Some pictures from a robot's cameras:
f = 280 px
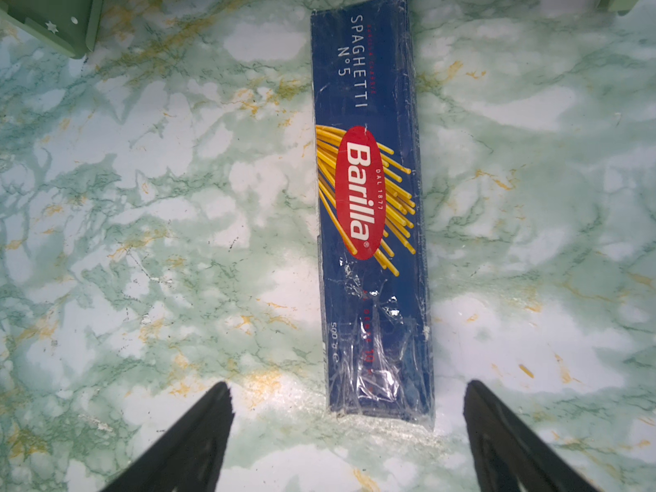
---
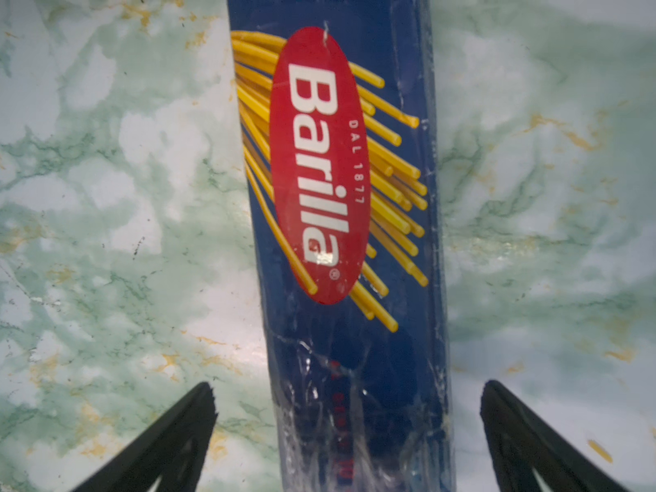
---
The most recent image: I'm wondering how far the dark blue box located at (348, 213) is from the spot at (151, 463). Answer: about 3.1 inches
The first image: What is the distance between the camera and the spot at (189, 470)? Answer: about 3.1 inches
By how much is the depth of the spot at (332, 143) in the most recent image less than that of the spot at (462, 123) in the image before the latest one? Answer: 4.2 inches
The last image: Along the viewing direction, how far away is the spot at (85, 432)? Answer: about 7.4 inches
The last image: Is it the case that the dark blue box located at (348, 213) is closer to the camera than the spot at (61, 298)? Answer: yes
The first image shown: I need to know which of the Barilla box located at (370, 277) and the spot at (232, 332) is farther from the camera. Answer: the spot at (232, 332)
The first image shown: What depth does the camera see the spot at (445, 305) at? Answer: about 7.5 inches
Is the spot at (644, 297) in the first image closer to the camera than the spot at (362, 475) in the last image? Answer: no
